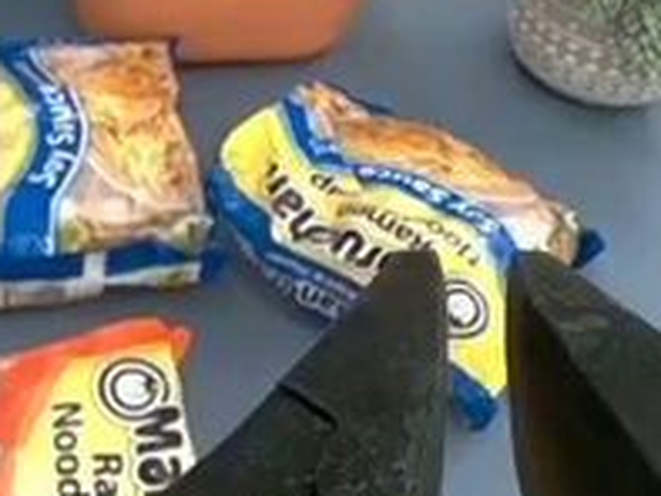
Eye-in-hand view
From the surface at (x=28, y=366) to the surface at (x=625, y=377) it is twenty-seven centimetres.
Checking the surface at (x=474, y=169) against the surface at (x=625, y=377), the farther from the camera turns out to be the surface at (x=474, y=169).
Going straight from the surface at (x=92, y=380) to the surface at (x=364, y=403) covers twenty-five centimetres.
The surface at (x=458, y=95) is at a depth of fifty centimetres.
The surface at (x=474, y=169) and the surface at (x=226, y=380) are twelve centimetres apart.
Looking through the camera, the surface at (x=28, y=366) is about thirty-two centimetres away.
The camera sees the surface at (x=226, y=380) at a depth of thirty-six centimetres.
